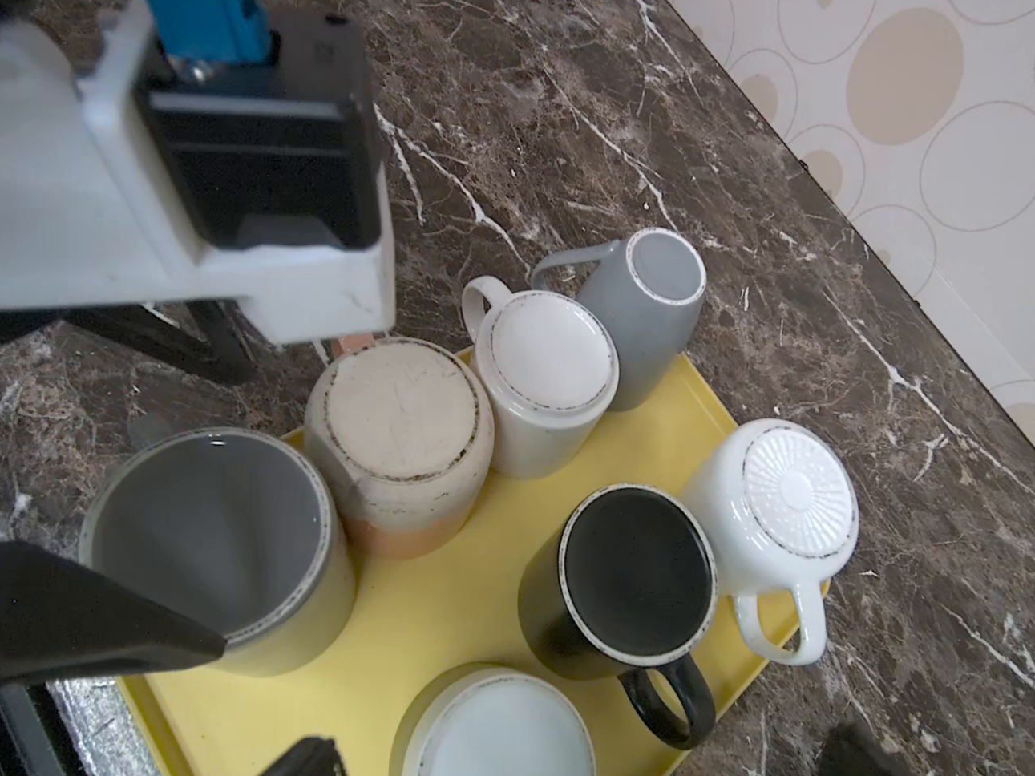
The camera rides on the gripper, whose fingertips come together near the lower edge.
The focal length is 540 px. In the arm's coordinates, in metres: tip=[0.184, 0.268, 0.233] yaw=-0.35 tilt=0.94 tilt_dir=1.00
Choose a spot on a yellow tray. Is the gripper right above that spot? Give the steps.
Yellow tray: at (434, 620)
Going straight down, the gripper lands at: (480, 740)
Offset right in the picture ~ -0.017 m
Offset up in the picture ~ 0.055 m
Picture right, in the arm's axes = (cos(yaw), sin(yaw)) = (cos(-0.35), sin(-0.35)) = (0.939, -0.343)
Picture up, in the arm's axes = (-sin(yaw), cos(yaw)) = (0.343, 0.939)
Move = offset right * picture right + offset up * picture up = -0.017 * (0.939, -0.343) + 0.055 * (0.343, 0.939) = (0.003, 0.057) m
Goal = tip + move = (0.184, 0.268) + (0.003, 0.057) = (0.187, 0.325) m
Length of the move = sqrt(0.003**2 + 0.057**2) = 0.057 m
Lined up (within 0.02 m)? 0.057 >= 0.02, so no
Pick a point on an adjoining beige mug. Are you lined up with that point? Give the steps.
Adjoining beige mug: at (397, 419)
Going straight down, the gripper lands at: (480, 740)
Offset right in the picture ~ -0.045 m
Offset up in the picture ~ 0.121 m
Picture right, in the arm's axes = (cos(yaw), sin(yaw)) = (cos(-0.35), sin(-0.35)) = (0.939, -0.343)
Picture up, in the arm's axes = (-sin(yaw), cos(yaw)) = (0.343, 0.939)
Move = offset right * picture right + offset up * picture up = -0.045 * (0.939, -0.343) + 0.121 * (0.343, 0.939) = (-0.001, 0.129) m
Goal = tip + move = (0.184, 0.268) + (-0.001, 0.129) = (0.183, 0.397) m
Length of the move = sqrt((-0.001)**2 + 0.129**2) = 0.129 m
Lined up (within 0.02 m)? 0.129 >= 0.02, so no
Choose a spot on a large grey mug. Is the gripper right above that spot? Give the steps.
Large grey mug: at (642, 292)
Going straight down, the gripper lands at: (480, 740)
Offset right in the picture ~ 0.077 m
Offset up in the picture ~ 0.213 m
Picture right, in the arm's axes = (cos(yaw), sin(yaw)) = (cos(-0.35), sin(-0.35)) = (0.939, -0.343)
Picture up, in the arm's axes = (-sin(yaw), cos(yaw)) = (0.343, 0.939)
Move = offset right * picture right + offset up * picture up = 0.077 * (0.939, -0.343) + 0.213 * (0.343, 0.939) = (0.145, 0.174) m
Goal = tip + move = (0.184, 0.268) + (0.145, 0.174) = (0.329, 0.442) m
Length of the move = sqrt(0.145**2 + 0.174**2) = 0.226 m
Lined up (within 0.02 m)? 0.226 >= 0.02, so no
